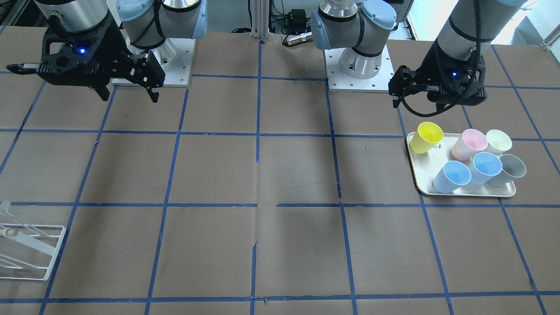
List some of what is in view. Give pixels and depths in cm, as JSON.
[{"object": "grey plastic cup", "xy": [512, 167], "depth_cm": 89.5}, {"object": "white wire dish rack", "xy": [17, 235], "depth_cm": 63.5}, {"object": "pale green plastic cup", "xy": [498, 141], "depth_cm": 93.8}, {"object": "pink plastic cup", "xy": [472, 141], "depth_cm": 93.7}]
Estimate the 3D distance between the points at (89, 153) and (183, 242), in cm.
41.0
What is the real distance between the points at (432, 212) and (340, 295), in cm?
35.7
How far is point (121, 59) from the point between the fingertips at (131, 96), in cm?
10.6
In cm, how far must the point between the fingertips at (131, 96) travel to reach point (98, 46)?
14.8
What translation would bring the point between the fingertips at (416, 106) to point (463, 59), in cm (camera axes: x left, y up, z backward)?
0.1, 4.3, 17.0
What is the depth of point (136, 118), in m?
0.981
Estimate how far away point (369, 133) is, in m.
0.992
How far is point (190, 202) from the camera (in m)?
0.846
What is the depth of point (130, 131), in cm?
95.0
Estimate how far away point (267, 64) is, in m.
1.123
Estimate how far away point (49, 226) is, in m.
0.789
